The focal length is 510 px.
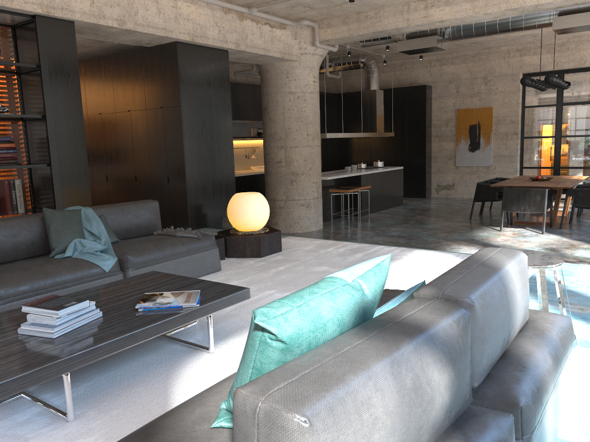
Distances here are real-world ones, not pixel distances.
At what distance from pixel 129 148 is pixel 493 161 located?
9365 mm

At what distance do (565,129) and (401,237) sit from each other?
258 inches

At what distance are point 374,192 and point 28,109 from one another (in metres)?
7.47

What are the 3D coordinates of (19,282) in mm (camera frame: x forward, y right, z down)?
(3341, -1799, 405)

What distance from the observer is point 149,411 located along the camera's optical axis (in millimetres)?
2280

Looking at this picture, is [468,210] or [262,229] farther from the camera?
[468,210]

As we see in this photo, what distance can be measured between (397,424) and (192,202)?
20.7ft

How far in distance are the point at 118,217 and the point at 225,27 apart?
3.95 metres

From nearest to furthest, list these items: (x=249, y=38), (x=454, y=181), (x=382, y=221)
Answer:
(x=249, y=38) < (x=382, y=221) < (x=454, y=181)

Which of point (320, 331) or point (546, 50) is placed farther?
point (546, 50)

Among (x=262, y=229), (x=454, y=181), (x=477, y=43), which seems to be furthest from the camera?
(x=454, y=181)

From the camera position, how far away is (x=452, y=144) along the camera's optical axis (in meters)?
13.7

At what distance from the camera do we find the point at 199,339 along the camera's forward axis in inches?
123

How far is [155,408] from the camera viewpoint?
90.7 inches

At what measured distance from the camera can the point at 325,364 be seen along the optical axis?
1.15 meters

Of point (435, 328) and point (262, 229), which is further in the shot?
point (262, 229)

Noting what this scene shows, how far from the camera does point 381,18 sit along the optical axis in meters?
7.96

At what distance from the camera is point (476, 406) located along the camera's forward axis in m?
1.59

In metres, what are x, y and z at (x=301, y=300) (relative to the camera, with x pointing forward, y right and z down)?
(1.32, 0.02, 0.21)

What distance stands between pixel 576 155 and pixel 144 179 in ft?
33.3

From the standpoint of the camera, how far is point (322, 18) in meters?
8.48

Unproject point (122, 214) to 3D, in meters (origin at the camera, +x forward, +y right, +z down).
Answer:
(4.57, -1.54, -0.06)

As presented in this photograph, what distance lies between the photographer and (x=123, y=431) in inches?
83.6
